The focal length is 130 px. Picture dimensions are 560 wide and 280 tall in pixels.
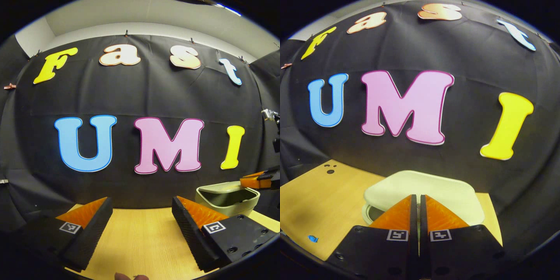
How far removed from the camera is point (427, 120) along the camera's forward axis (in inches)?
16.84

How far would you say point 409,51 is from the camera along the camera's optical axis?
1.101ft

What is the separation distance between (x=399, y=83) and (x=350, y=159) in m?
0.576

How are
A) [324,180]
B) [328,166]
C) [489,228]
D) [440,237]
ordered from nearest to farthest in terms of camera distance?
1. [440,237]
2. [489,228]
3. [324,180]
4. [328,166]

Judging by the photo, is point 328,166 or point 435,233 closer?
point 435,233

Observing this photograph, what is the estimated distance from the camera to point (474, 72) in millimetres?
327

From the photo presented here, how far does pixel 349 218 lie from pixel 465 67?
77.2 centimetres

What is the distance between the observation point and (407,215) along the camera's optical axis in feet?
0.294

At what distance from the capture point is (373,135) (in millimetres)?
505

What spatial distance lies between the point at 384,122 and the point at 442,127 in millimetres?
220

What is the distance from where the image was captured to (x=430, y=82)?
0.368 m

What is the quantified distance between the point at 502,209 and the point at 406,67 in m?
1.018

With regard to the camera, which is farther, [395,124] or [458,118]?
[395,124]

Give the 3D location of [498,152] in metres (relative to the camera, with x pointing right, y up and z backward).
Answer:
(0.318, -0.056, -0.427)

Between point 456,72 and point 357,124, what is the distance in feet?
1.488

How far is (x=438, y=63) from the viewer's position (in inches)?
13.34

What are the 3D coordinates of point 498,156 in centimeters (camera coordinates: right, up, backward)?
(32.7, -7.4, -43.3)

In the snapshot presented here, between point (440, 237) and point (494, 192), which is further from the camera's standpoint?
point (494, 192)

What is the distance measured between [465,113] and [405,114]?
0.207m

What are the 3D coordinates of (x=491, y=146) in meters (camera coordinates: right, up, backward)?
(0.275, -0.027, -0.423)

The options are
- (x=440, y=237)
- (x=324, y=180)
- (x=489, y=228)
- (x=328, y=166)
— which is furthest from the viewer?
(x=328, y=166)

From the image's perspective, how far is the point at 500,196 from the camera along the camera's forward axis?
1.758 ft

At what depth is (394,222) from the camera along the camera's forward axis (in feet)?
0.253
